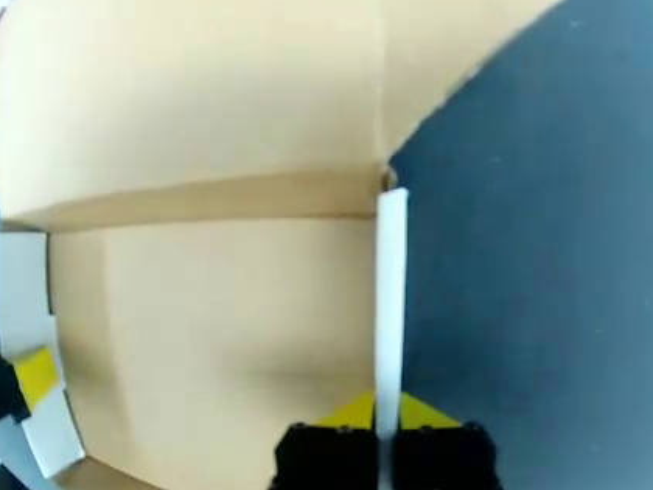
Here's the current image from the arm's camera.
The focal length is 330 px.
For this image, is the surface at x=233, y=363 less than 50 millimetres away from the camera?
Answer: No.
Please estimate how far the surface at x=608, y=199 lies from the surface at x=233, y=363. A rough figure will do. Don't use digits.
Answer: One hundred sixty-two millimetres.
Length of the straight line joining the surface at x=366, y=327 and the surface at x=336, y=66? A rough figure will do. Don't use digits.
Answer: Ninety-one millimetres.
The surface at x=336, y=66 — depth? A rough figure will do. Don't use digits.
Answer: One hundred four millimetres.
